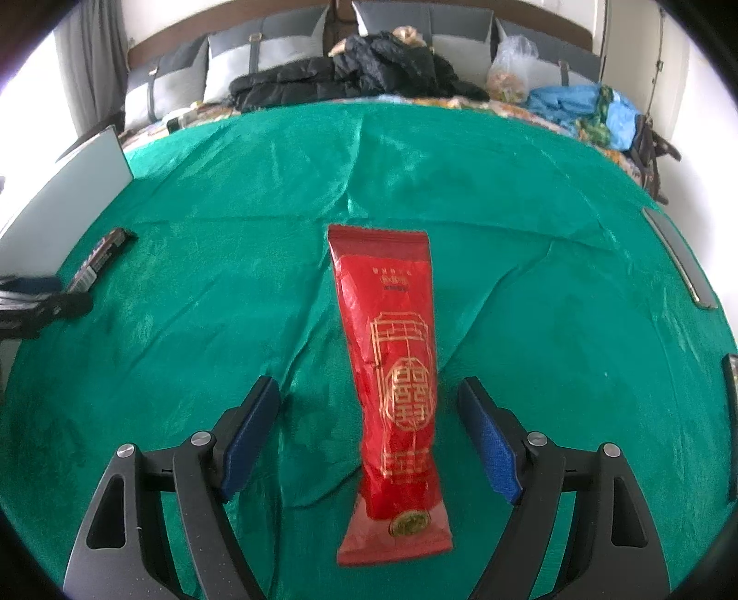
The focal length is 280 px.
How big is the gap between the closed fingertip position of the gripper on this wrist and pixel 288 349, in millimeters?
41

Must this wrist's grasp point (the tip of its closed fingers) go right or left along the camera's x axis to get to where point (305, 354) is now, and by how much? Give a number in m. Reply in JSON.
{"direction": "left", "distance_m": 0.030}

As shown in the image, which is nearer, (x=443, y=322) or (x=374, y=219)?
(x=443, y=322)

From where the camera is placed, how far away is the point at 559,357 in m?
0.124

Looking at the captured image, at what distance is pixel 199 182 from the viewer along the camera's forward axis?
248 millimetres

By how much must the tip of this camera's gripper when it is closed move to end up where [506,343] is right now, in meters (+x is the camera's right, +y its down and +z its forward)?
(0.070, -0.017, 0.002)

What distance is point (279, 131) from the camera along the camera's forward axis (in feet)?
1.046

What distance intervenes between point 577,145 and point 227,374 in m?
0.602

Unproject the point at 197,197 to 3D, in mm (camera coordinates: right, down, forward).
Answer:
(-163, -105, 227)

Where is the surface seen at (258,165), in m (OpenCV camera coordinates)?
(-0.111, -0.147, 0.256)

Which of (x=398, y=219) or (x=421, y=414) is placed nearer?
(x=421, y=414)

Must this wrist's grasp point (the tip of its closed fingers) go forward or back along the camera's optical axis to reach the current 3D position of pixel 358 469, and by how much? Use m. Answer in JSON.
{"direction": "back", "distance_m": 0.029}

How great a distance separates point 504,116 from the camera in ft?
2.075

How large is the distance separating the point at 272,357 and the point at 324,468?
58 millimetres

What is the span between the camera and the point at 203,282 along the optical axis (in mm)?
160

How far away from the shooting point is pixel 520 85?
73.3 centimetres

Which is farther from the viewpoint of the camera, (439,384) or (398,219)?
(398,219)

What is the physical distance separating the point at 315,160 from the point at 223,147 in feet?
0.535

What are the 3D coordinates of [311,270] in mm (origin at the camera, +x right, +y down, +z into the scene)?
(-32, -21, 163)

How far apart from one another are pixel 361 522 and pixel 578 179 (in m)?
0.388

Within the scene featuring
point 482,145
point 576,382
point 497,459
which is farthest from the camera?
point 482,145

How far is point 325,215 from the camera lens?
19.5 cm

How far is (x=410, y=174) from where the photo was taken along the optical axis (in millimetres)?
230

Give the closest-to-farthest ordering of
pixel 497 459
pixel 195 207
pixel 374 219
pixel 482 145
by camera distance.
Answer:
pixel 497 459 → pixel 374 219 → pixel 195 207 → pixel 482 145

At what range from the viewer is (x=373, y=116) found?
1.115 feet

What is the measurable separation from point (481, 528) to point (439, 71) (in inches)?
42.44

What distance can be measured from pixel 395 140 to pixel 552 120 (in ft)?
2.925
